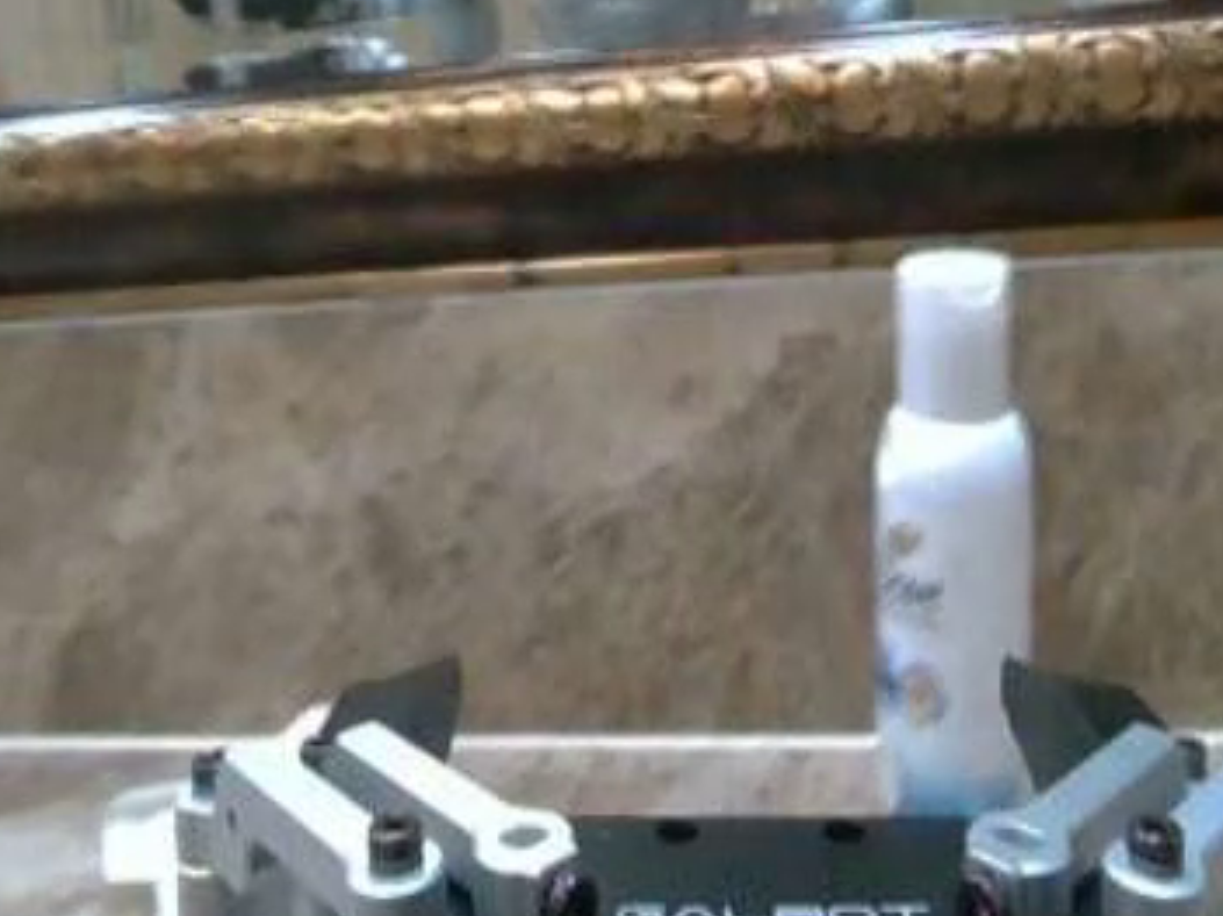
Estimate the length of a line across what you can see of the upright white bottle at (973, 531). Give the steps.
Real size: about 3.9 cm
Edges: (872, 531), (1033, 531)
Size in pixels = 1033 - 872 = 161 px
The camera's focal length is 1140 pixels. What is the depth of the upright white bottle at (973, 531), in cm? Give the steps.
Distance = focal length * real size / size in pixels = 1140 * 3.9 / 161 = 27.6 cm
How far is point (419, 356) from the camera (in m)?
0.396
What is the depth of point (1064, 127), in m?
0.347
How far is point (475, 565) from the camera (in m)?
0.400
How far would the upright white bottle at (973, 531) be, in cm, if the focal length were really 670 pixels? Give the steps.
Distance = focal length * real size / size in pixels = 670 * 3.9 / 161 = 16.2 cm
